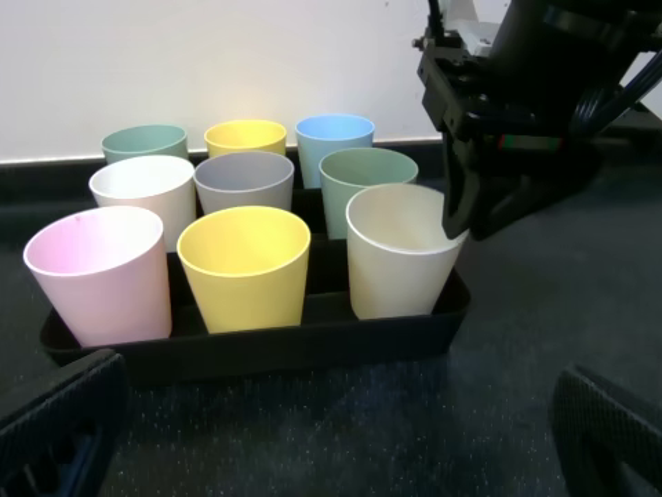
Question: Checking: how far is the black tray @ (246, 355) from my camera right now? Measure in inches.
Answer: Depth: 10.5 inches.

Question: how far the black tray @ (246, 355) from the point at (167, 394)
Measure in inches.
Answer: It comes to 2.1 inches.

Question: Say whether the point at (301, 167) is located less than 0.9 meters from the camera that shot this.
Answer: yes

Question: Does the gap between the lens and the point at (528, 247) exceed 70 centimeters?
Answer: no

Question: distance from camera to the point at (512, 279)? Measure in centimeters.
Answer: Around 36.9 centimeters.

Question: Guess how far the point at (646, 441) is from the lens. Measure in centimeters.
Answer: The depth is 6.6 centimeters.

